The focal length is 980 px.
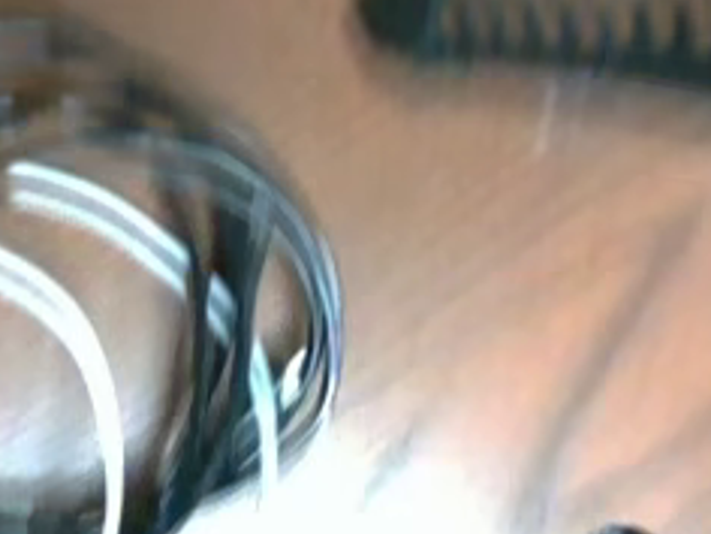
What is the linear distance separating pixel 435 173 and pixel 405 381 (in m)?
0.059

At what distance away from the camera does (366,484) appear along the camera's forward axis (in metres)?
0.281

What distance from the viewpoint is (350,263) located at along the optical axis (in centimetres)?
27.5

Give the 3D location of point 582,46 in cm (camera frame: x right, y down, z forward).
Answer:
(3.0, -3.0, 13.7)

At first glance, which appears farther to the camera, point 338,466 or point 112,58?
point 338,466

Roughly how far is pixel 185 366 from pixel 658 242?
0.149 m

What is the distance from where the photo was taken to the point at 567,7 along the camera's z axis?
137mm

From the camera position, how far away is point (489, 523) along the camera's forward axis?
0.296 metres

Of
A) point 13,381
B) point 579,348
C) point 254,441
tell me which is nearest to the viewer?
point 13,381

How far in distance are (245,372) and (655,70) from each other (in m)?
0.158

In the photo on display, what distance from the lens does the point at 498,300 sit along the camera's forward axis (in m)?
0.292

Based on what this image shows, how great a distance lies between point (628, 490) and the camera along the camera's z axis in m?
0.312

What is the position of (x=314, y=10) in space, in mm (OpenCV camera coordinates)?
(-12, -70, 266)

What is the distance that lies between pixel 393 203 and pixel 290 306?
1.61 inches

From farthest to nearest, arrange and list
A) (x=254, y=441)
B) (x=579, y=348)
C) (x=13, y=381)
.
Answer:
(x=579, y=348)
(x=254, y=441)
(x=13, y=381)

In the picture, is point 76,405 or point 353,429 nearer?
point 76,405

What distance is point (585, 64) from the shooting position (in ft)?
0.453

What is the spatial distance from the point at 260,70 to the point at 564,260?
0.107 metres

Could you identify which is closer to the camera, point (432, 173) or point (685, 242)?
point (432, 173)

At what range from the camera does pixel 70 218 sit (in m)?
0.246

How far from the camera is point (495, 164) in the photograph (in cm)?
28.8

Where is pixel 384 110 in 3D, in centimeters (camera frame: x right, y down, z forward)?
(0.7, -4.4, 27.5)

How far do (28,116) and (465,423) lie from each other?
0.492 feet
